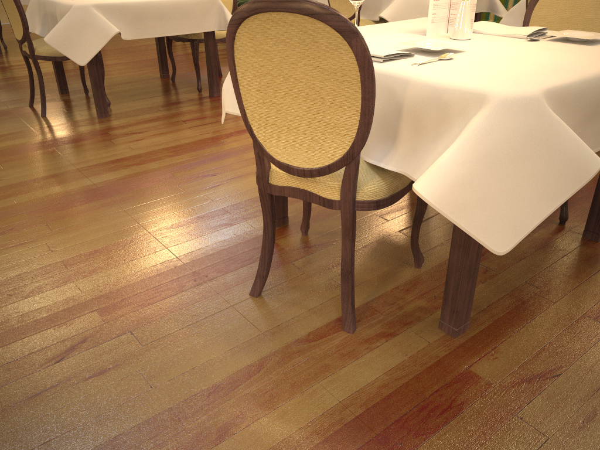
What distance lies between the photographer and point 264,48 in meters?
1.33

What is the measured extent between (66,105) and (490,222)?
146 inches

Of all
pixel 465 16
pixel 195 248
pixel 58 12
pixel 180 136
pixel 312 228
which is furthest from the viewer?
pixel 58 12

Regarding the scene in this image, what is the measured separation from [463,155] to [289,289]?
0.85m

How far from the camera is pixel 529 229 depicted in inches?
48.8

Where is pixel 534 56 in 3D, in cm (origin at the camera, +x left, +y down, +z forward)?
(-70, -51, 156)

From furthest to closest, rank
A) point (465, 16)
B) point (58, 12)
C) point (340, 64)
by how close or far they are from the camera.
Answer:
1. point (58, 12)
2. point (465, 16)
3. point (340, 64)

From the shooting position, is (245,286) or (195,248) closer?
(245,286)

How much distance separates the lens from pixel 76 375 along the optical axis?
4.79 feet

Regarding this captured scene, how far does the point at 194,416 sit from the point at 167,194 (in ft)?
4.65

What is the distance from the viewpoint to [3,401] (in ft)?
4.52

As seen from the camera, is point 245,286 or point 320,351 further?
point 245,286

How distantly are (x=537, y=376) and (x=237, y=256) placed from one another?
43.6 inches

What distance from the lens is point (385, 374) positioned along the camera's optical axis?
145cm

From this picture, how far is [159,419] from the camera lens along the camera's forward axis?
1.32 meters

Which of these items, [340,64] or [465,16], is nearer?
[340,64]

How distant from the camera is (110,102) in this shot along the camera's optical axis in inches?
155

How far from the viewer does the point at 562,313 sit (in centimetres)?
168

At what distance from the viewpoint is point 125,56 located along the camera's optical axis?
5.85 metres

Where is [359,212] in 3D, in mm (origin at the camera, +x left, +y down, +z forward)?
(-267, -57, 2336)

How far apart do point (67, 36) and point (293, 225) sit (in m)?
2.16

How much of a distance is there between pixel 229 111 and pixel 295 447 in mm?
1245

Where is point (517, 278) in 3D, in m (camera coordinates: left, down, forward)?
(-0.78, 0.19, 1.86)
